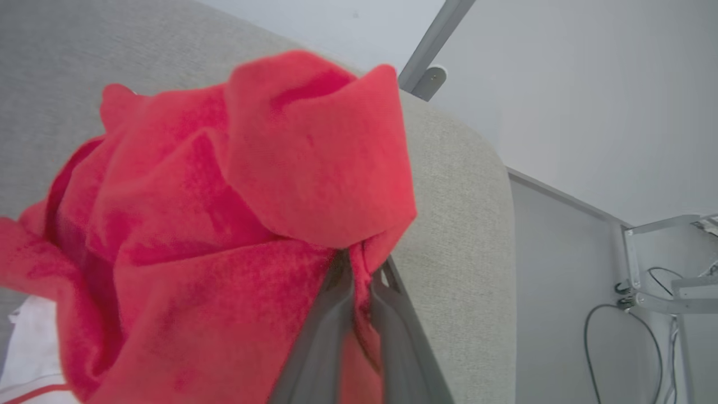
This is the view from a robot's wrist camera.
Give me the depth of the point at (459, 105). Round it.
25 in
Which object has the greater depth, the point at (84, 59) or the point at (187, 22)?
the point at (187, 22)
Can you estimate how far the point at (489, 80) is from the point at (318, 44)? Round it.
14 in
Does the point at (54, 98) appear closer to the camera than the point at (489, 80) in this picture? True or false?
true
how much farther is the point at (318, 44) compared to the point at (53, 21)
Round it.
10 in
